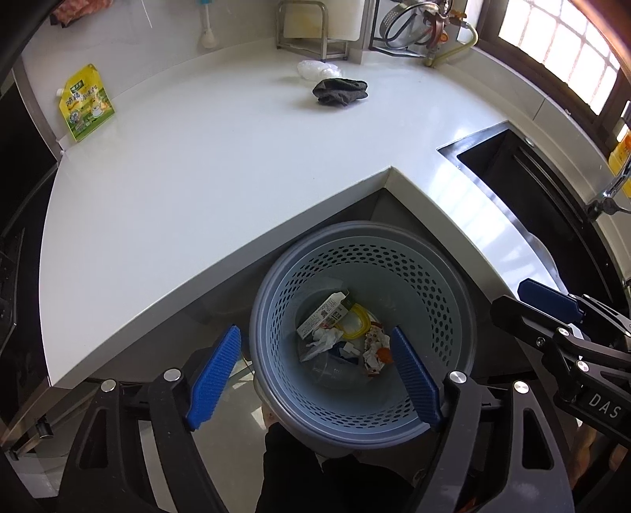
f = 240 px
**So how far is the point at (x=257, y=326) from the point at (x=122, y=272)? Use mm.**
around 153 millimeters

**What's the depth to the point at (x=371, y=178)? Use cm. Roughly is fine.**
around 25 centimeters

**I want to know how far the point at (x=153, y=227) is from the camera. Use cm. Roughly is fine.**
around 21 centimeters

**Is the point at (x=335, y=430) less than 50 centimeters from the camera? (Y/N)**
Y

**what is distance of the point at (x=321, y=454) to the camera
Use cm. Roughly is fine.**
around 38 centimeters

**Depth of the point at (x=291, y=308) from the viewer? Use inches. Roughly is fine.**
around 14 inches

